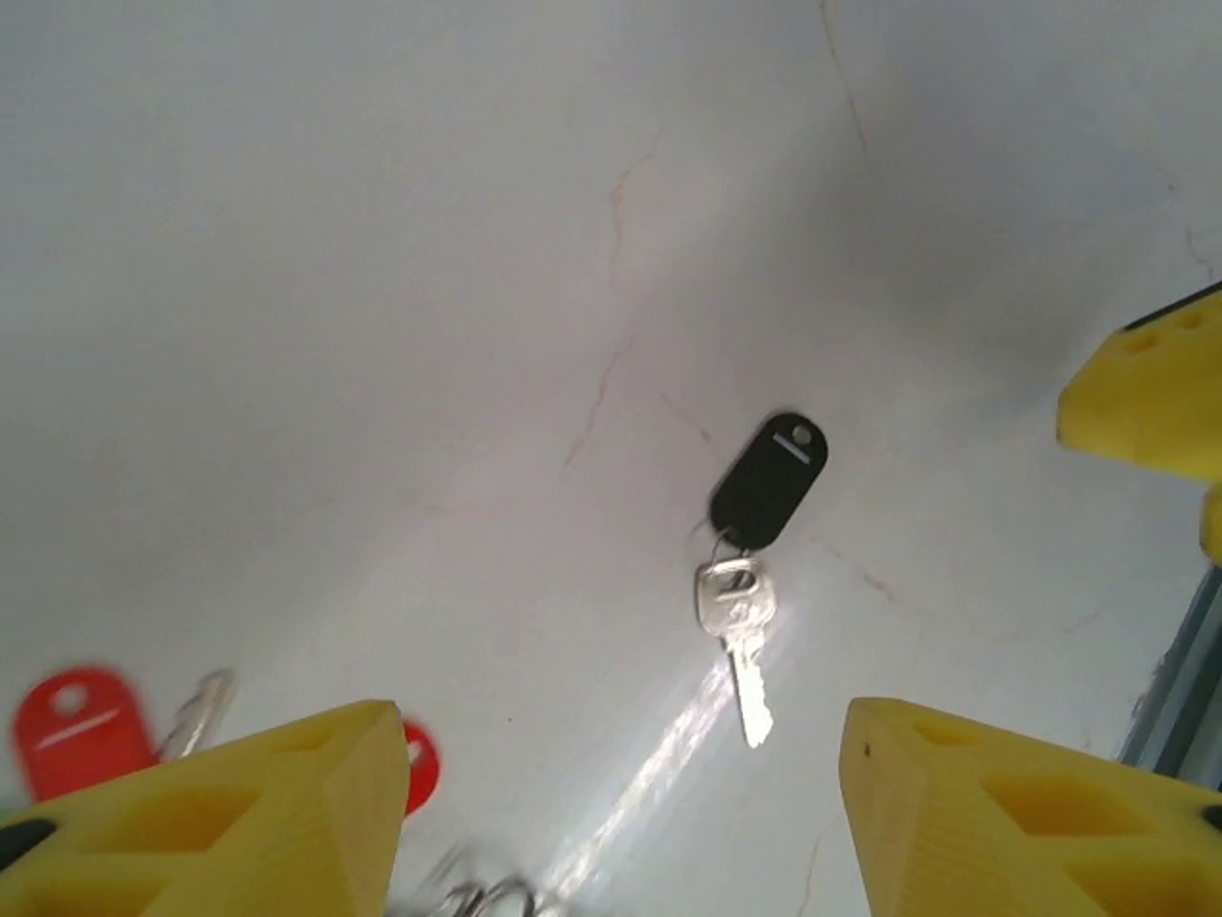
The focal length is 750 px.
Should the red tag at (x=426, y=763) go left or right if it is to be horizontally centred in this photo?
right

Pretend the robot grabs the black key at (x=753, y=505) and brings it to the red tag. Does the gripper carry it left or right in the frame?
left

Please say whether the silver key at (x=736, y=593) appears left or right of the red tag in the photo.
right

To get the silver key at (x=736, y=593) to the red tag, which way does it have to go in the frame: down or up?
down

